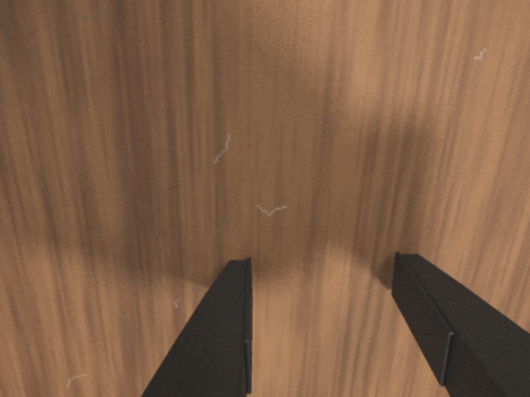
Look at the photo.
> How far from point <132, 47> is point <24, 146>?
A) 6.8 centimetres
B) 12.1 centimetres
C) 3.9 centimetres
D) 2.2 centimetres
C
> I'd like the distance from the camera to point <313, 381>.
A) 13.5 centimetres
B) 20.8 centimetres
C) 49.8 centimetres
D) 32.2 centimetres
A
> Is point <24, 146> more remote from the camera than point <150, 358>?
A) No
B) Yes
A
> I'd like to know the distance between point <313, 381> and point <398, 47>.
A) 4.9 centimetres
B) 10.5 centimetres
C) 2.3 centimetres
B
